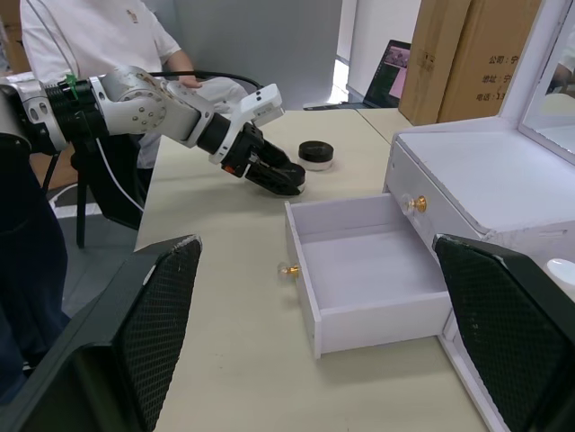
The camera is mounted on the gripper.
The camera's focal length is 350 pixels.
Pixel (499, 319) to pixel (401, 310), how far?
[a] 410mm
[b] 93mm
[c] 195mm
c
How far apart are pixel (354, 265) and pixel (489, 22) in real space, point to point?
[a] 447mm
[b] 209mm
a
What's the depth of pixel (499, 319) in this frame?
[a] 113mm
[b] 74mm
b
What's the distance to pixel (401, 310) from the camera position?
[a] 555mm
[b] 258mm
b
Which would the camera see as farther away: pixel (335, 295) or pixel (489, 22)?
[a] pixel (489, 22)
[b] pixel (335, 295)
a
